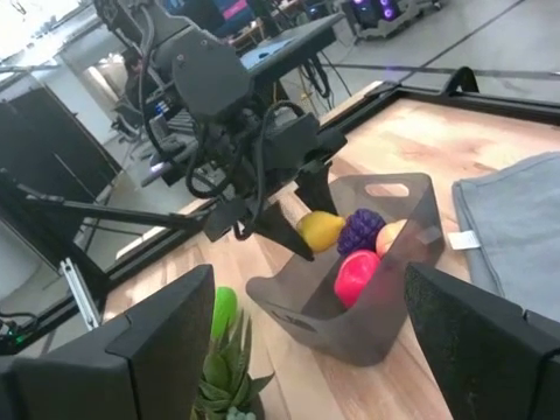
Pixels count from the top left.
Operator: How far into the scene is the point at column 324, row 295, counting from the camera (inches)? Answer in a sentence.
Robot: Along the camera's viewing axis, the point at column 324, row 295 is 17in out.
Operator: what depth is the point at column 548, row 305 at
Report lengths in inches. Answer in a sentence.
Robot: In camera coordinates, the point at column 548, row 305 has a depth of 12in.
Operator: Not the pixel distance, the real one: how far is the point at column 324, row 295 from the point at column 418, row 236 (inches)? Answer in a sentence.
Robot: Measured in 3D, the distance from the point at column 324, row 295 to the point at column 418, row 236 is 5in.
Operator: The point at column 407, row 107 and the point at column 503, row 382: distance (inches)? Answer in a sentence.
Robot: The vector from the point at column 407, row 107 to the point at column 503, row 382 has a length of 29in.
Operator: What's the distance to the point at column 427, row 396 from the camera position (inches)? Answer in a sentence.
Robot: The point at column 427, row 396 is at a depth of 12in.
Operator: between the point at column 503, row 382 and the point at column 418, row 236 which is further from camera
Answer in a sentence.
Robot: Between the point at column 503, row 382 and the point at column 418, row 236, the more distant from the lens is the point at column 418, row 236.
Operator: The point at column 75, row 303 — depth (inches)? Answer in a sentence.
Robot: The range from the camera to the point at column 75, row 303 is 30in.
